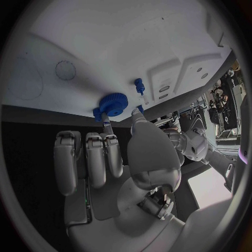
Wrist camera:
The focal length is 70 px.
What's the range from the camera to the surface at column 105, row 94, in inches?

4.5 in.

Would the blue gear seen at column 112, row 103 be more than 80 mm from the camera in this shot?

Yes.

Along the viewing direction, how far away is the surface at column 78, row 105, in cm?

11.7 cm.

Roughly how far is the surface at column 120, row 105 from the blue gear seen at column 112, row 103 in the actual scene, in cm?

1.5 cm.

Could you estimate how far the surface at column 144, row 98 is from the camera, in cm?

15.7 cm.

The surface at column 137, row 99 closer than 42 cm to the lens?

Yes.

